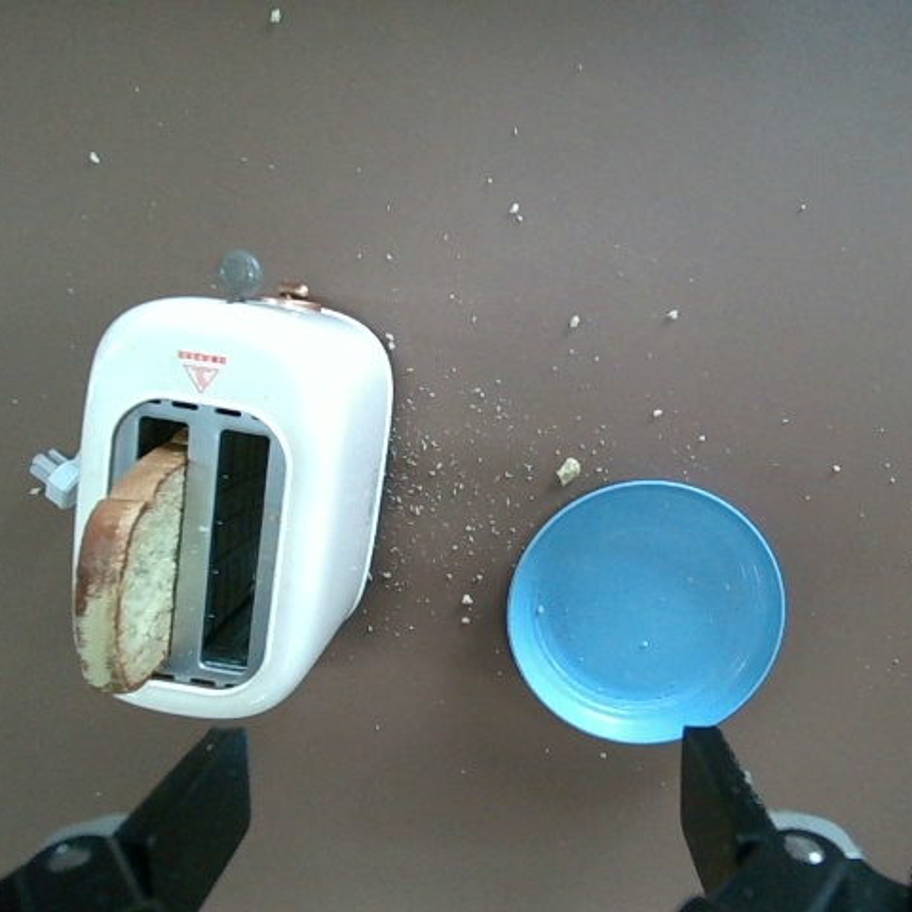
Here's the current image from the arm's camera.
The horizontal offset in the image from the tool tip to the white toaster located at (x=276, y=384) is 10.5cm to the left.
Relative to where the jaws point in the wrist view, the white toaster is 8.4cm up.
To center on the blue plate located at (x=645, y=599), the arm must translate right.
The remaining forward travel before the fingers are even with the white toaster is 20.1cm.
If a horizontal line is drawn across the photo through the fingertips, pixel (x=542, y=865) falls below it.
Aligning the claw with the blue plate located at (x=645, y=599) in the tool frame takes 10.6cm to the right and 7.0cm down.
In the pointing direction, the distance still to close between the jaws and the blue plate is 37.1cm.
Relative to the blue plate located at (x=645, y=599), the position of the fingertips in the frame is lower.
